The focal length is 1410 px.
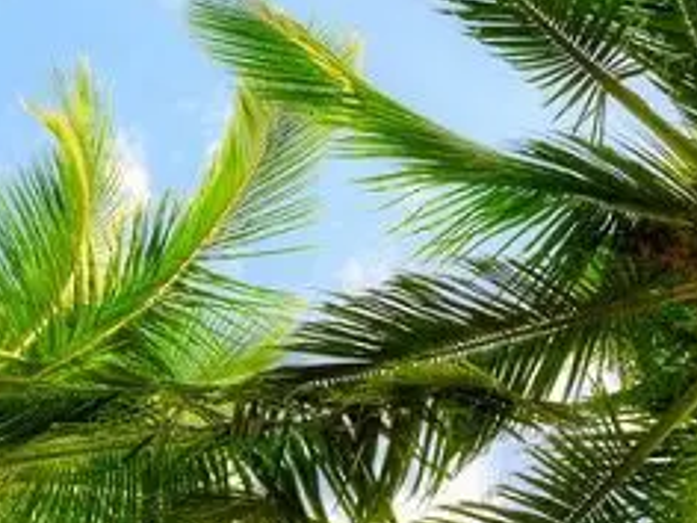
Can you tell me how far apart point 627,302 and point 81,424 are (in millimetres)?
2243

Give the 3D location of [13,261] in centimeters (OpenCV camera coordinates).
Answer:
(-170, 0, 706)

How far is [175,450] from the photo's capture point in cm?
542

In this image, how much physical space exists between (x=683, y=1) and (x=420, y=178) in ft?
4.46

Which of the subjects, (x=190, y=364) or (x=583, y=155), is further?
(x=190, y=364)

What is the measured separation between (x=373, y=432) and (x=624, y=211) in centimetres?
143

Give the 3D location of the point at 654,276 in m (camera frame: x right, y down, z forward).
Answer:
(1.25, 0.05, 5.96)

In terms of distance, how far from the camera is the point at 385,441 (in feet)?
18.0

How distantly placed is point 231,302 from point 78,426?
202cm

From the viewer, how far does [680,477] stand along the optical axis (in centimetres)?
575

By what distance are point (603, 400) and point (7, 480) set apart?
2.39 metres

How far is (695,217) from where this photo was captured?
5791mm

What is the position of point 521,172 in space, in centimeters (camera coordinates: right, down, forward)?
(72, -38, 601)

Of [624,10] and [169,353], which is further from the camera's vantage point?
[169,353]

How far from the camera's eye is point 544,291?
5839mm

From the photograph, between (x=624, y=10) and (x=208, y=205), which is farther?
(x=208, y=205)

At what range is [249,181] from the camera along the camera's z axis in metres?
7.29

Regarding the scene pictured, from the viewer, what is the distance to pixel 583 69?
569 centimetres

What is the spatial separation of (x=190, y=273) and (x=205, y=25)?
135cm

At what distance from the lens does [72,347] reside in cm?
684

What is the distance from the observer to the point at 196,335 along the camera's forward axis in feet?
24.2
